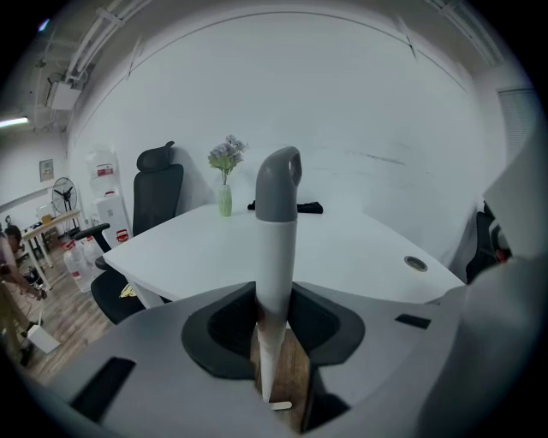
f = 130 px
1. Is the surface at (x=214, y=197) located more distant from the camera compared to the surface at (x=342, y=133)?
yep
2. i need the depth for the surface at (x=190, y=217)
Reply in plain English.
The camera is 0.502 meters from the surface at (x=190, y=217).
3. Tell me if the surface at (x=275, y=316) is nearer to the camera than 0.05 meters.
nope
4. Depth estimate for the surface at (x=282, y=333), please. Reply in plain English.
Somewhere near 0.094 meters.
